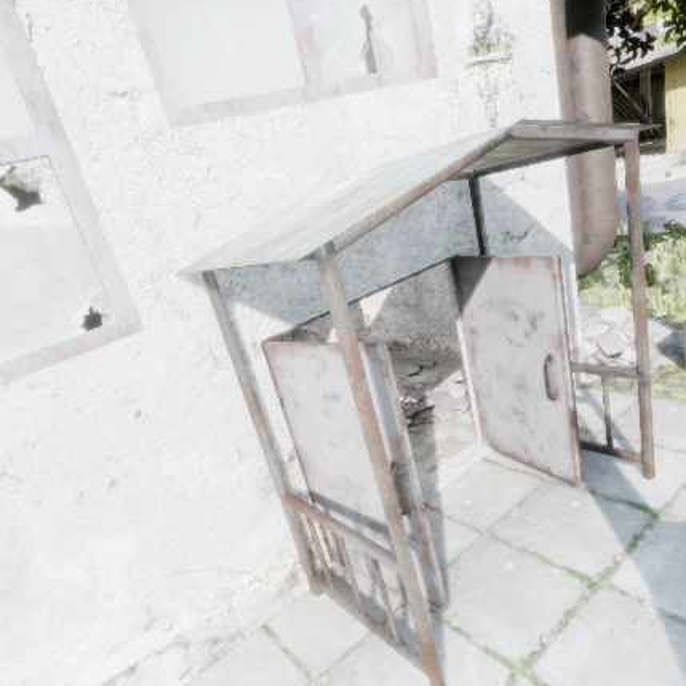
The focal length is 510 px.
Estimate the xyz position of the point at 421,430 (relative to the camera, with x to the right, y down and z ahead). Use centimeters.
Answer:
(98, 115, 657)

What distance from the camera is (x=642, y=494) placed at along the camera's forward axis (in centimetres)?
469

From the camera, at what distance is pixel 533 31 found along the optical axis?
5.72 metres

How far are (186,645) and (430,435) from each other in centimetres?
373

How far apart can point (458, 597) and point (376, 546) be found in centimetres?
131

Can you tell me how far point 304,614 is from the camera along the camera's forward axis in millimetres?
4181

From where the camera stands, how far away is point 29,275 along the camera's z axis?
1837 centimetres

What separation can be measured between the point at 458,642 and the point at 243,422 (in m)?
2.26

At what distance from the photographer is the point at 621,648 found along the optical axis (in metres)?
3.34

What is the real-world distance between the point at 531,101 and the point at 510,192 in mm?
982

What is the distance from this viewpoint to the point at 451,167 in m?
2.89

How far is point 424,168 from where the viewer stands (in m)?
2.98

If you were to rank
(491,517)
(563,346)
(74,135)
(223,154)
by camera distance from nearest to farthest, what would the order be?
(74,135), (223,154), (563,346), (491,517)

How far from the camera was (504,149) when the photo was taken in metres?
4.17

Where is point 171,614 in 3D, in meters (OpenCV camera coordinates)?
(-1.31, 2.08, 3.66)

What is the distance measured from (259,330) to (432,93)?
2.75 m

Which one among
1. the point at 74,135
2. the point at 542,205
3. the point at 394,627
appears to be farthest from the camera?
the point at 542,205

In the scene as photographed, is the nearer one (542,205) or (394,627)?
(394,627)

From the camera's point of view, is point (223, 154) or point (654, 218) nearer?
point (223, 154)

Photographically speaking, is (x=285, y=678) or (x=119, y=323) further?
(x=285, y=678)

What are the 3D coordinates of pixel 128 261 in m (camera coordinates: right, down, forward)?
(-1.42, -0.53, 3.34)

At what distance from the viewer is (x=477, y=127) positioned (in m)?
5.32

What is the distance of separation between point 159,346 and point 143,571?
165 centimetres
